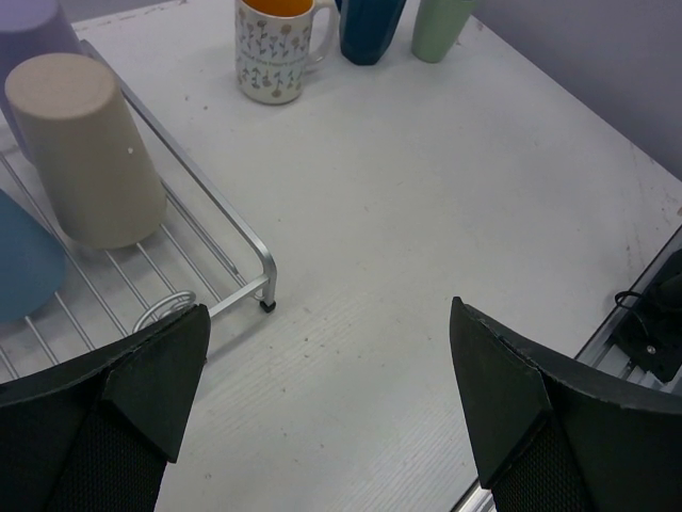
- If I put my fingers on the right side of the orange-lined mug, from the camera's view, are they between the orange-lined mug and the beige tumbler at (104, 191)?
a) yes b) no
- b)
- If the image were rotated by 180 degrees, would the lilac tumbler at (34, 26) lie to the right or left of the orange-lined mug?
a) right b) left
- a)
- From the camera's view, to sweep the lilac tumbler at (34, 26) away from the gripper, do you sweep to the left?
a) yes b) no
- a)
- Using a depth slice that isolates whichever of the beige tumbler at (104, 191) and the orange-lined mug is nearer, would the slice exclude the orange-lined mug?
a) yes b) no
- a)
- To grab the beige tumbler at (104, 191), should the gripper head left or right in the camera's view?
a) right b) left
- b)
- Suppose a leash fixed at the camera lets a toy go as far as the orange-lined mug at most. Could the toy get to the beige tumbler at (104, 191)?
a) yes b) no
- a)
